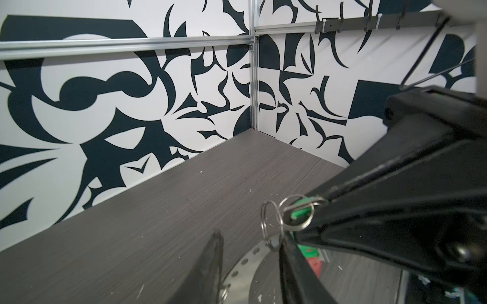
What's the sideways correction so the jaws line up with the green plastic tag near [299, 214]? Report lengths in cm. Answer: Roughly 2.5cm to the right.
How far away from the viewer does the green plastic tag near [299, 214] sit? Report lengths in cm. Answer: 8.4cm.
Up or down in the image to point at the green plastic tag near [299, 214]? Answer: That's a move up.
